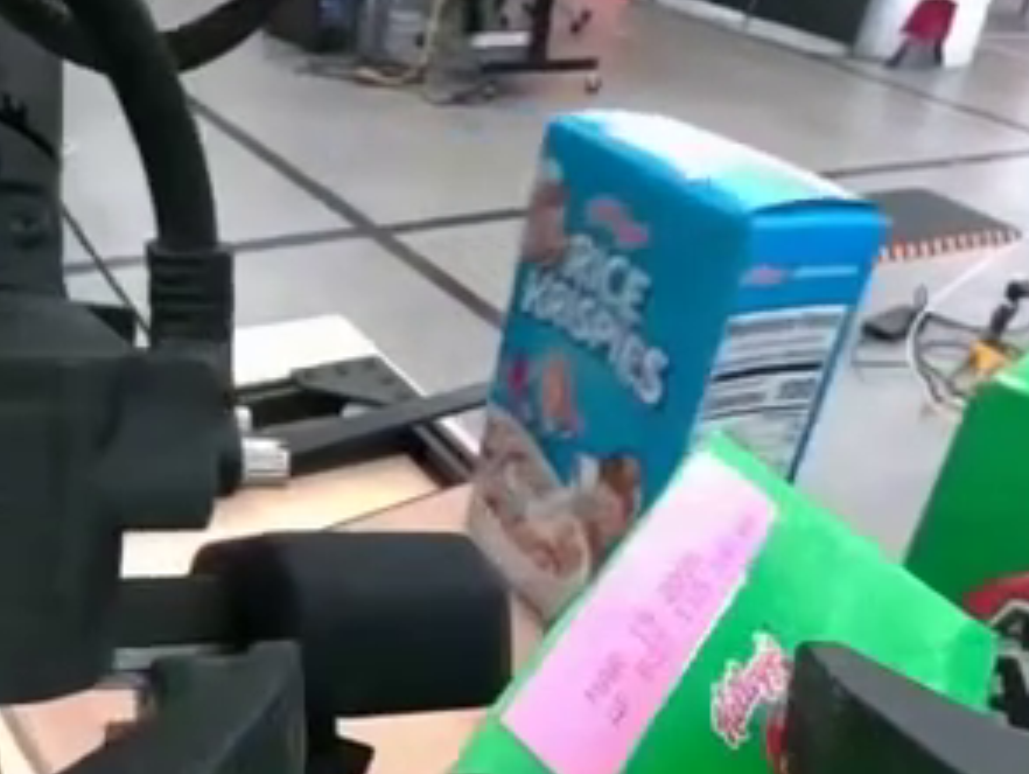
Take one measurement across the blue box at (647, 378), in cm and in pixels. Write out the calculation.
True size ~ 8.1 cm
Endpoints: (504, 331), (809, 433)
Size in the image = sqrt((809 - 504)**2 + (433 - 331)**2) = 322 px
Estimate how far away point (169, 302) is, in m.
0.12
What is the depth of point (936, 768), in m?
0.08
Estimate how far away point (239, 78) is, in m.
4.53
